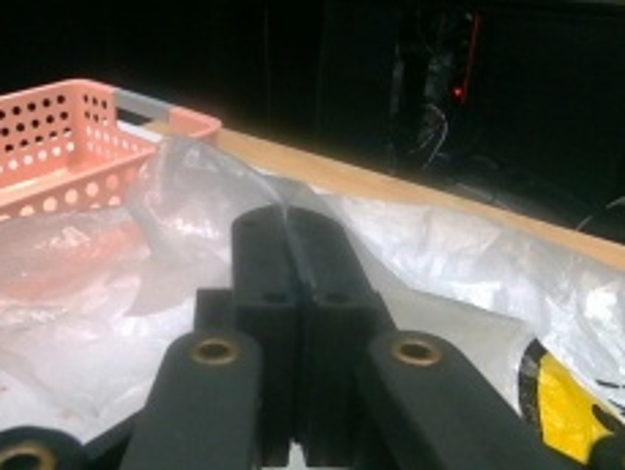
Tell me which of the surface at (446, 4) and the surface at (582, 72) is more distant from the lens.
Answer:
the surface at (582, 72)
The surface at (446, 4) is how far from the surface at (195, 364)?
Answer:
approx. 113.6 centimetres
Which is nearer to the camera, would you say: the surface at (195, 364) or the surface at (609, 135)?
Answer:
the surface at (195, 364)
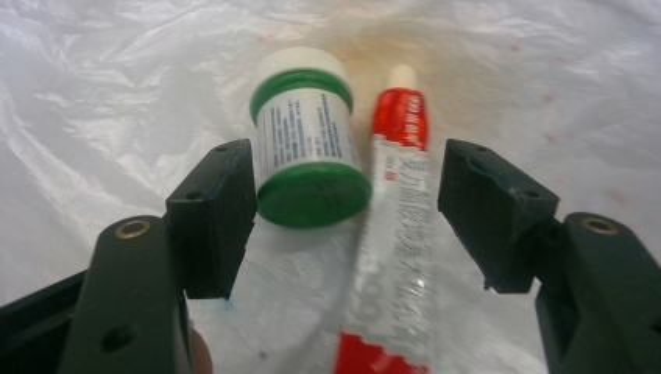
Tell me which of the surface at (11, 120) and the surface at (613, 130) is more distant from the lens.
Answer:
the surface at (613, 130)
The surface at (156, 47) is how far from the surface at (331, 312)?
Answer:
approx. 15.1 centimetres
Which is nearer to the camera, would you say: the surface at (437, 74) or the surface at (331, 312)?
Answer:
the surface at (331, 312)
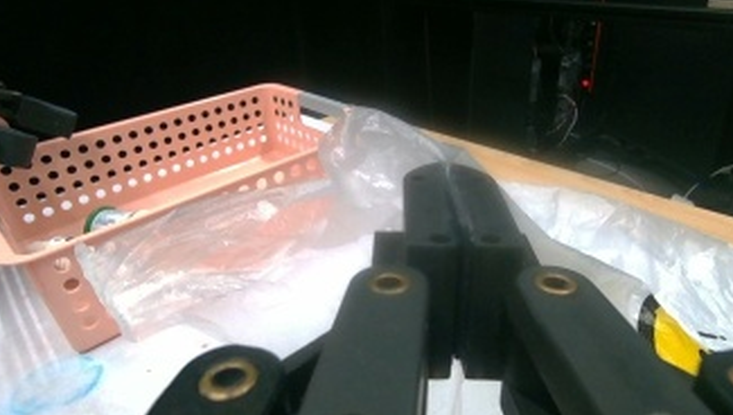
Tell me which of the surface at (1, 301) and the surface at (718, 145) is more distant from the lens.
Answer:
the surface at (718, 145)
The surface at (68, 357) is how far from the surface at (116, 12)?
Answer:
approx. 86.4 centimetres
Which is nearer to the camera, would you say: the surface at (449, 122) or the surface at (116, 12)?
Answer:
the surface at (116, 12)
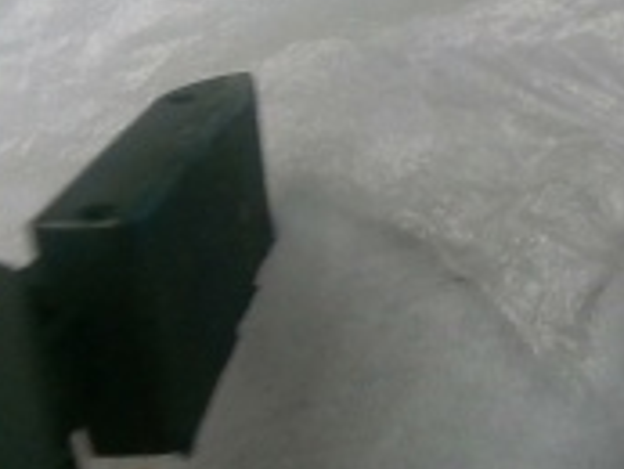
Tell me which of the surface at (445, 304) and the surface at (95, 384) is more distant from the lens.
Answer:
the surface at (445, 304)
The surface at (95, 384) is how far from the surface at (445, 304)?
Answer:
approx. 4.1 centimetres
